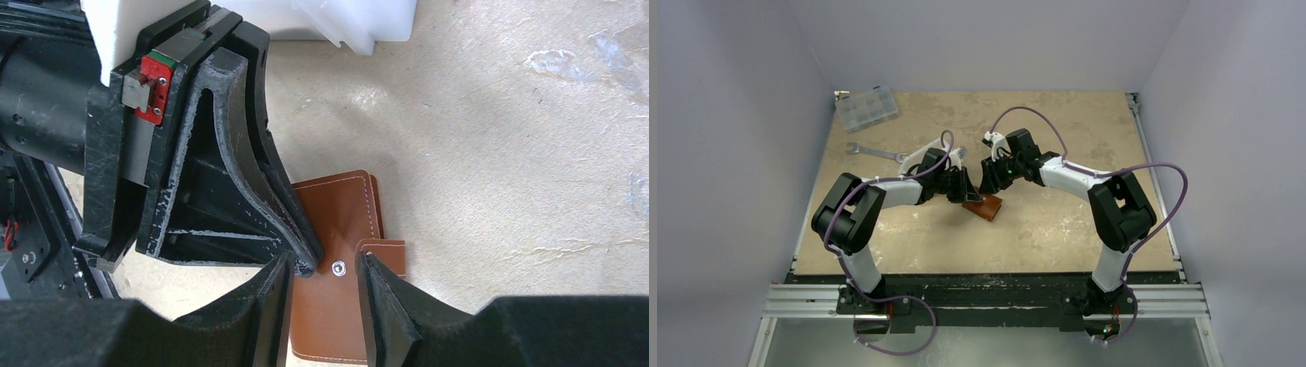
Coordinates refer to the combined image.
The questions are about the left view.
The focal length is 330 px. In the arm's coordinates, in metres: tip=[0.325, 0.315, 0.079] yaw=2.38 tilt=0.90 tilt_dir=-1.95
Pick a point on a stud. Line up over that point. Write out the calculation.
Stud: pixel (337, 265)
Going straight down, the gripper lands at: (355, 237)
Gap right in the image ≈ -0.010 m
Gap up in the image ≈ -0.017 m
Image right, in the arm's axes = (cos(yaw), sin(yaw)) = (cos(2.38), sin(2.38)) = (-0.724, 0.690)
Image up, in the arm's axes = (-sin(yaw), cos(yaw)) = (-0.690, -0.724)
Move = gap right × image right + gap up × image up = -0.010 × (-0.724, 0.690) + (-0.017) × (-0.690, -0.724) = (0.019, 0.005) m
Target = tip + move = (0.325, 0.315) + (0.019, 0.005) = (0.344, 0.320) m
Length of the move = √(0.019² + 0.005²) = 0.01965 m
Lined up before the move (within 0.02 m)? 0.01965 < 0.02, so yes
